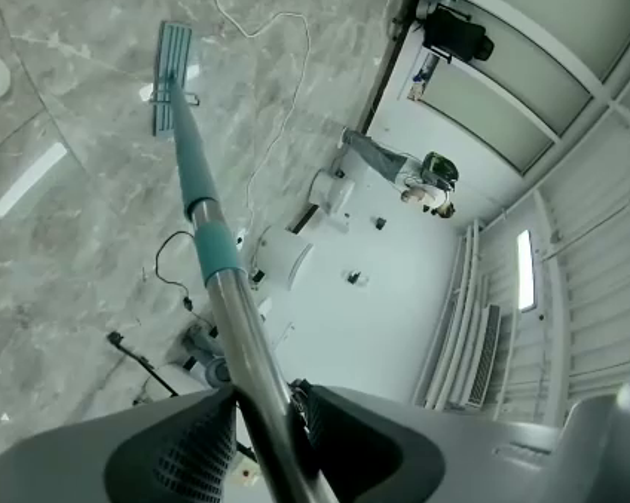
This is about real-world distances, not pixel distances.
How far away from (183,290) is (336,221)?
2.177m

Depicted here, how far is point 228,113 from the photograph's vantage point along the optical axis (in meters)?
0.842

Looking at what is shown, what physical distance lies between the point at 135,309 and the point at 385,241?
330.4cm

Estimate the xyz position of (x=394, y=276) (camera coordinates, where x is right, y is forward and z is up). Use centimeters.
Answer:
(114.3, 320.0, -34.3)

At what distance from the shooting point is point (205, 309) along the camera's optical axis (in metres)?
1.742

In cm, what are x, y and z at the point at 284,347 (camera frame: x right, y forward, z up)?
(-32.8, 240.1, -110.8)

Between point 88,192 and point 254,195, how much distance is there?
110.3 cm

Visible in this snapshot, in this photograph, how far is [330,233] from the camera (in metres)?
3.343

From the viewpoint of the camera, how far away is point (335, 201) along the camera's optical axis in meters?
2.752

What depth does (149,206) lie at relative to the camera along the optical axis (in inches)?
27.54

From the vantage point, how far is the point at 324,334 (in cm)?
258.6

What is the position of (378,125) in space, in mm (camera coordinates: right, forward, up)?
(1093, 3612, 2109)

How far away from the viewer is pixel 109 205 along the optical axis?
0.529 m

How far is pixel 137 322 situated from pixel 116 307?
0.797 ft

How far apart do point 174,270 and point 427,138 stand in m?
3.970

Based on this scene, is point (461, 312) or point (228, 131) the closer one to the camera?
point (228, 131)

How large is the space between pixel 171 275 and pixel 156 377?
58.7 cm

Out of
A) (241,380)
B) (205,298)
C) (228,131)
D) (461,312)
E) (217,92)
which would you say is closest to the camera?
(241,380)

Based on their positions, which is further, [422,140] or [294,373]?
[422,140]

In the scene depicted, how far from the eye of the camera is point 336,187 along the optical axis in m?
2.696

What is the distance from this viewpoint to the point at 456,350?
241.9 centimetres

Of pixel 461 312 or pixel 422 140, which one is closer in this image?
pixel 461 312

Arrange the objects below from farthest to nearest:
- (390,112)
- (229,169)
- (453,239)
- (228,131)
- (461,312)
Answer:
(453,239), (390,112), (461,312), (229,169), (228,131)
